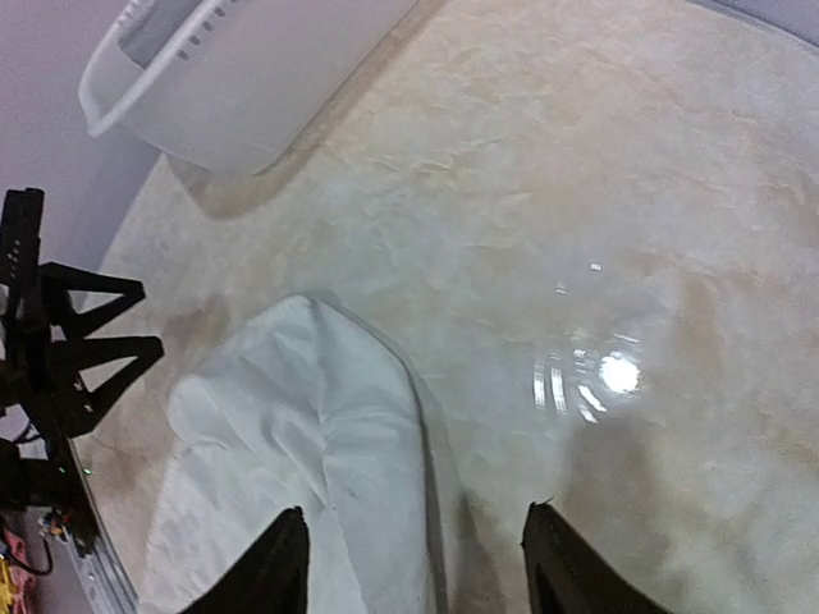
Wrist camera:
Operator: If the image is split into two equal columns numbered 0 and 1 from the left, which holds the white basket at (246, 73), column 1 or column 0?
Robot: column 0
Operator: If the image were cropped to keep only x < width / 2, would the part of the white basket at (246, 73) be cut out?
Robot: no
